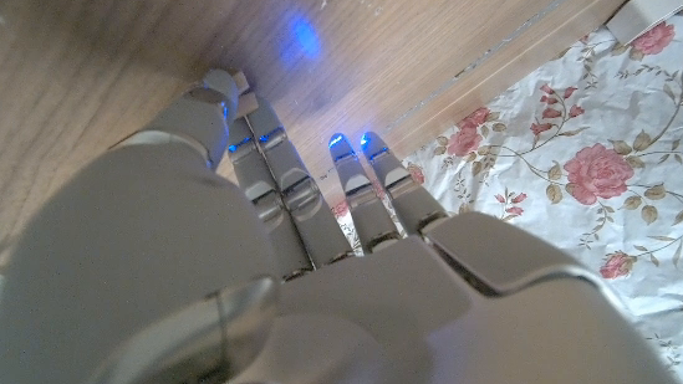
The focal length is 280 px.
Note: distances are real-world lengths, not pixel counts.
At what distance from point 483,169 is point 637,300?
281 mm

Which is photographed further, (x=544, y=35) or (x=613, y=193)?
(x=613, y=193)

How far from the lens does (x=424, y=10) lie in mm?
172

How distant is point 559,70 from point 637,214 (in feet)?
0.81

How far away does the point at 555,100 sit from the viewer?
49.6 centimetres

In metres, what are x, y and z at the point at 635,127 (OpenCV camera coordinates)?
(0.451, -0.092, 0.446)

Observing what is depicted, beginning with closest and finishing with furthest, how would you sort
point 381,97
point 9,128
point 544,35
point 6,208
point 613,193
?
point 9,128 < point 6,208 < point 381,97 < point 544,35 < point 613,193

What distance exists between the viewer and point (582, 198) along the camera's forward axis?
0.46m

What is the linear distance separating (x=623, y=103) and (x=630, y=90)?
22mm

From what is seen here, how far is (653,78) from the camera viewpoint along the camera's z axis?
450 millimetres

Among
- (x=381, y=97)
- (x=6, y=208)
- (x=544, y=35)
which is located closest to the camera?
(x=6, y=208)

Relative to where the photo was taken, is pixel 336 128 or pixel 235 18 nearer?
pixel 235 18

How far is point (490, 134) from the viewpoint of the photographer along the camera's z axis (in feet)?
1.75

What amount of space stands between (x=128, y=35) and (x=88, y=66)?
0.02m

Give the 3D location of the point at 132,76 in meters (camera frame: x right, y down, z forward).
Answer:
(-0.082, -0.042, 0.107)

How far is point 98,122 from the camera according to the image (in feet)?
0.38

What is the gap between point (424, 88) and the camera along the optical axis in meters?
0.29

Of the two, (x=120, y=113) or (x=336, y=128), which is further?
(x=336, y=128)

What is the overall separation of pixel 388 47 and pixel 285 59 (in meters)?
0.08

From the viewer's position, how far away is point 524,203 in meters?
0.50

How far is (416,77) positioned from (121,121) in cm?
22.2

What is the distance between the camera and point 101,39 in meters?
0.09

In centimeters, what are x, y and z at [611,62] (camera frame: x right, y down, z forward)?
(44.2, -19.5, 47.3)
